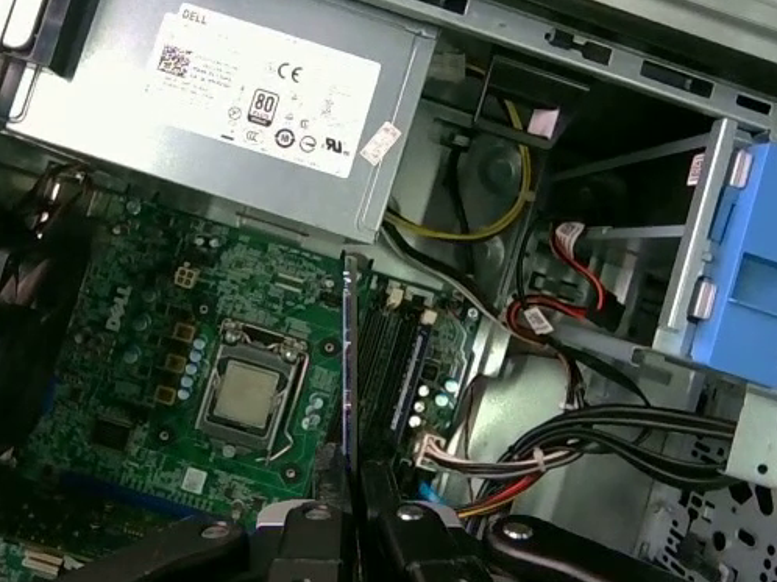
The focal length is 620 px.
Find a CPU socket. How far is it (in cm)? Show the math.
Position in the image: (250, 381)
Edge pixels: (233, 443), (261, 349)
Size in the image = √((261 − 233)² + (443 − 349)²) = 98 px
True size ≈ 5.5 cm
Distance = focal length × true size ÷ size in the image = 620 × 5.5 ÷ 98 = 34.8 cm
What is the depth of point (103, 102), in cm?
21.3
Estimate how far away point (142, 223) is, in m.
0.354
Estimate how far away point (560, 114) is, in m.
0.223
